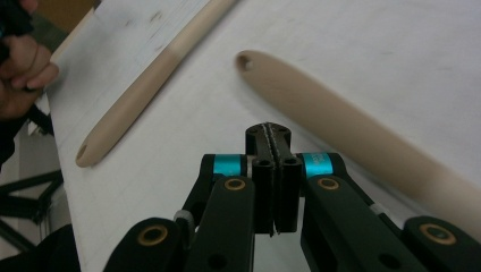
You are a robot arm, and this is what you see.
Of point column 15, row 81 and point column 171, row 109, point column 15, row 81 is higher.
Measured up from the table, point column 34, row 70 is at 3.3 cm.
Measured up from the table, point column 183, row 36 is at 1.5 cm.
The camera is 11.2 cm above the table.
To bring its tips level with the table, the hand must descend 1.6 cm.
